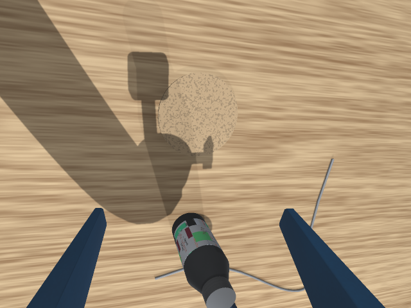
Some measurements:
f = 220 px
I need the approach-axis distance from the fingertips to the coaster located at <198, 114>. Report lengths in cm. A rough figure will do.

17 centimeters.

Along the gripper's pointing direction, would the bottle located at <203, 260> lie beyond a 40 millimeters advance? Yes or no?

Yes.

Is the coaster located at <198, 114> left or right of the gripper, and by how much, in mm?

18 millimeters to the right.

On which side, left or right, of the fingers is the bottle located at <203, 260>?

Right.

